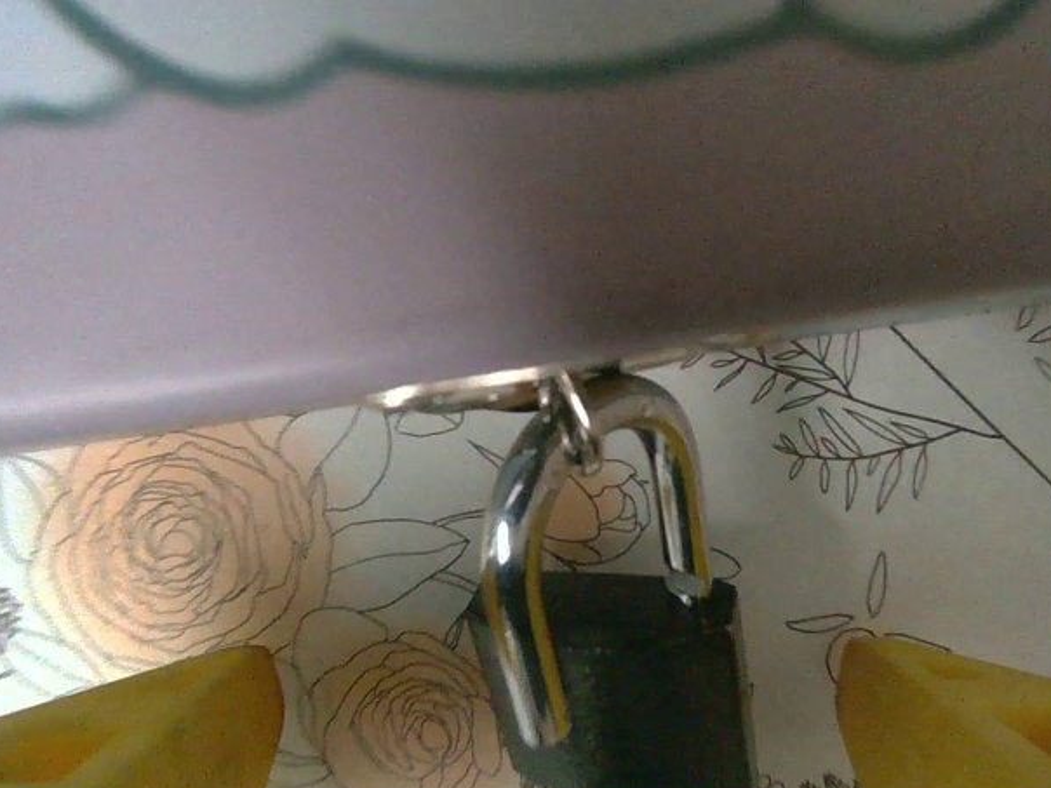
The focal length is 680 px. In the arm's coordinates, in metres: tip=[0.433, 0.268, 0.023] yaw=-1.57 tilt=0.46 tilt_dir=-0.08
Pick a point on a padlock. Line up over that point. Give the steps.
Padlock: at (625, 696)
Where the gripper would land: (560, 675)
Gap right in the picture ≈ 0.006 m
Gap up in the picture ≈ 0.004 m
Picture right, in the arm's axes = (cos(yaw), sin(yaw)) = (cos(-1.57), sin(-1.57)) = (0.001, -1.000)
Picture up, in the arm's axes = (-sin(yaw), cos(yaw)) = (1.000, 0.001)
Move = gap right × picture right + gap up × picture up = 0.006 × (0.001, -1.000) + 0.004 × (1.000, 0.001) = (0.004, -0.006) m
New position = tip + move = (0.433, 0.268) + (0.004, -0.006) = (0.437, 0.262) m
Distance to move = √(0.004² + (-0.006)²) = 0.007 m
Lined up to begin with (within 0.02 m)? 0.007 < 0.02, so yes
